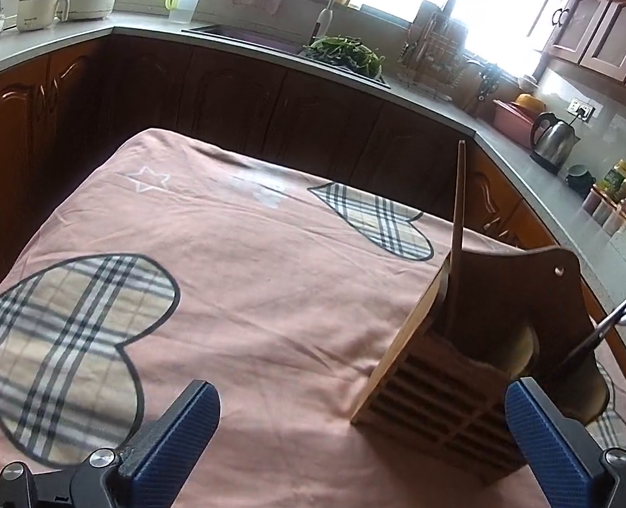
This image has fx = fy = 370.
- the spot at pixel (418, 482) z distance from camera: 23.6 centimetres
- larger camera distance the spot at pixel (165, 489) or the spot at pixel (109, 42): the spot at pixel (109, 42)
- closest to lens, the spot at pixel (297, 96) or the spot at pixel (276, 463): the spot at pixel (276, 463)
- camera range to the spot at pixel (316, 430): 25.3 centimetres
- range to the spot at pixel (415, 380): 22.2 centimetres
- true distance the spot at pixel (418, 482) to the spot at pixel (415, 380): 9.6 centimetres
